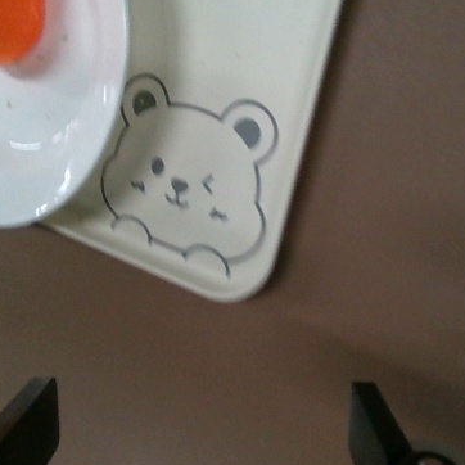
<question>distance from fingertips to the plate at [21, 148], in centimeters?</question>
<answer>~25.1 cm</answer>
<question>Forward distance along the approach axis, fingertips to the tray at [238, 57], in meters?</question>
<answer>~0.119 m</answer>
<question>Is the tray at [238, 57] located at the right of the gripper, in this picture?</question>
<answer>yes</answer>
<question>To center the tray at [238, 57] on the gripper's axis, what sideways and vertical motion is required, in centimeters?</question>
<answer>right 1.1 cm, up 13.1 cm</answer>
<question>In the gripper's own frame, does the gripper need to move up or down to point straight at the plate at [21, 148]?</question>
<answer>up</answer>
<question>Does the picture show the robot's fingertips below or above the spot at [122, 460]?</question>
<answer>above</answer>
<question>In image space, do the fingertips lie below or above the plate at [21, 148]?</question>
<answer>below</answer>
